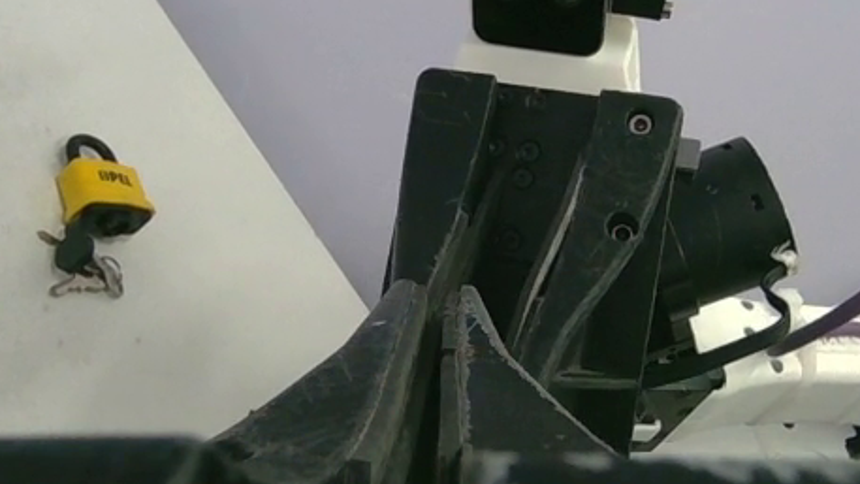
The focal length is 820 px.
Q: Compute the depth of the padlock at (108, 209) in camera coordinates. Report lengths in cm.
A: 46.5 cm.
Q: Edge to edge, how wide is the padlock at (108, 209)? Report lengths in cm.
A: 4.6 cm.
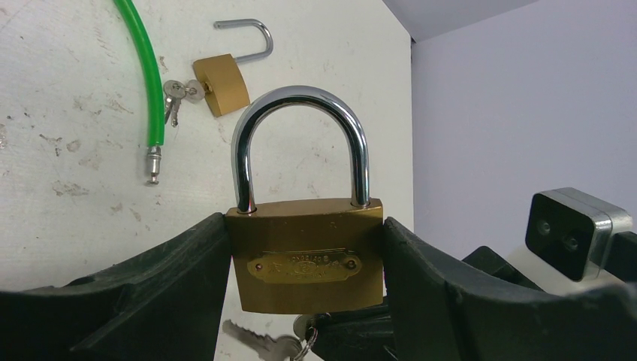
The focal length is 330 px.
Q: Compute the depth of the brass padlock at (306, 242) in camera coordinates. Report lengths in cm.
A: 13.4 cm.
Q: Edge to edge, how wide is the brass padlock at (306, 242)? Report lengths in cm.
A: 6.0 cm.
